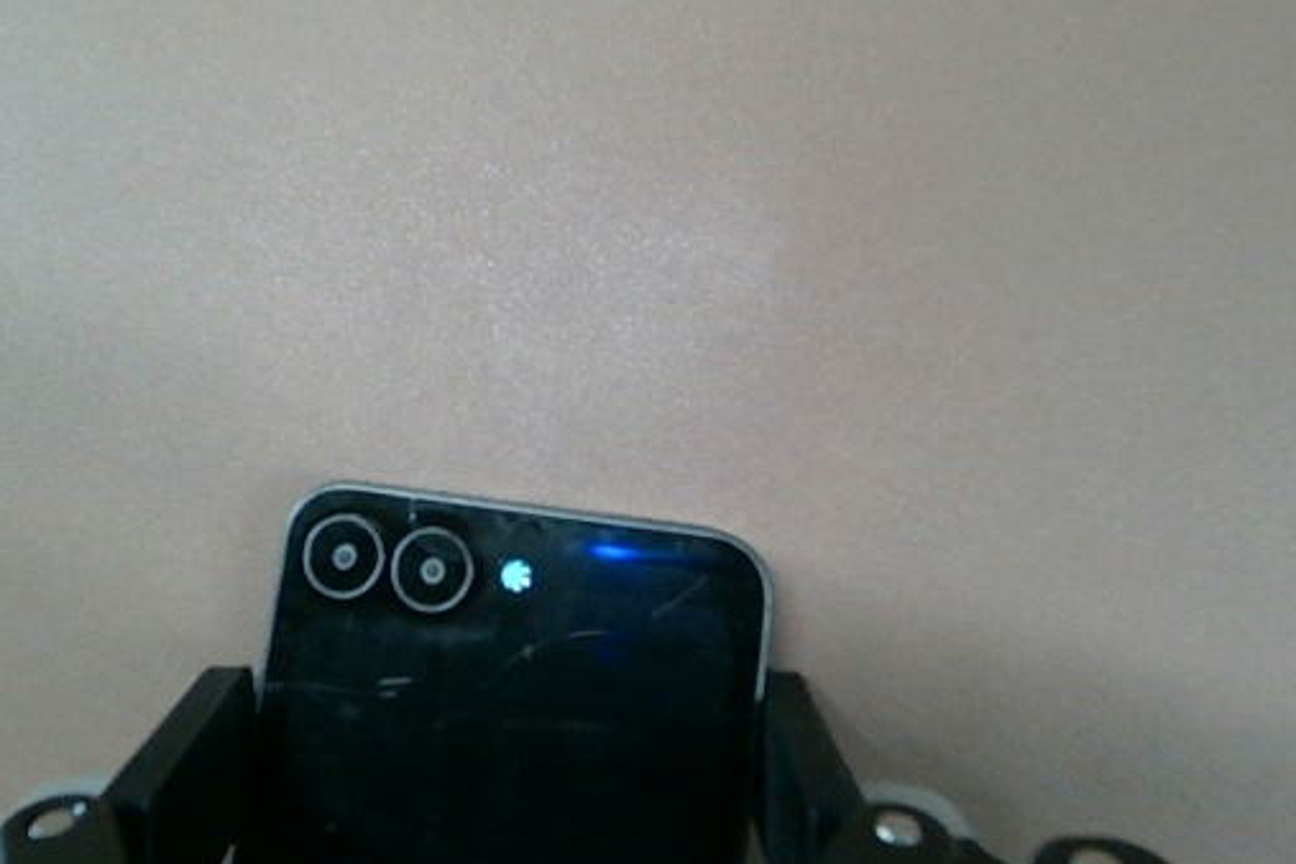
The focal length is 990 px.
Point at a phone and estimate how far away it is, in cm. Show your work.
Location: (509, 704)
Endpoints: (260, 716), (752, 780)
Apparent size = sqrt((752 - 260)^2 + (780 - 716)^2) = 496 px
Real size: about 7.3 cm
Depth = focal length * real size / apparent size = 990 * 7.3 / 496 = 14.6 cm
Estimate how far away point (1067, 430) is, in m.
0.153
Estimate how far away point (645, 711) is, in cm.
14.5
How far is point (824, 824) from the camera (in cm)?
11.5
